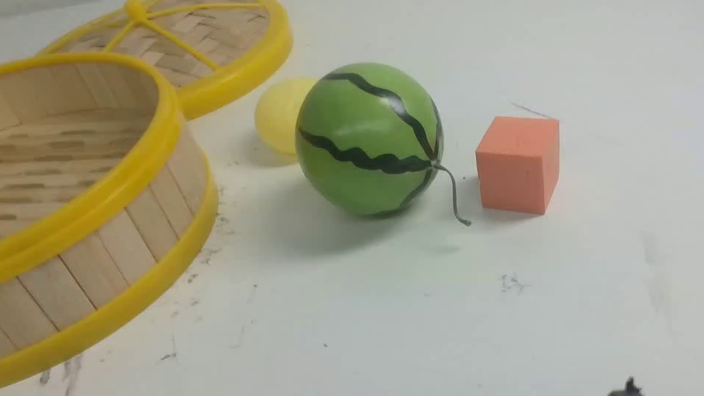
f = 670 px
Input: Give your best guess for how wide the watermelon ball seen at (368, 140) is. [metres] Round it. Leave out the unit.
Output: 0.07
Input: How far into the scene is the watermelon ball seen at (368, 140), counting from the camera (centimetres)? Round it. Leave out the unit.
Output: 32
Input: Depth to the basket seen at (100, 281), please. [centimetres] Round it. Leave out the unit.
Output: 32
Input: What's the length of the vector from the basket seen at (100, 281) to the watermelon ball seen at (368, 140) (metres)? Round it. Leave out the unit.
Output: 0.14
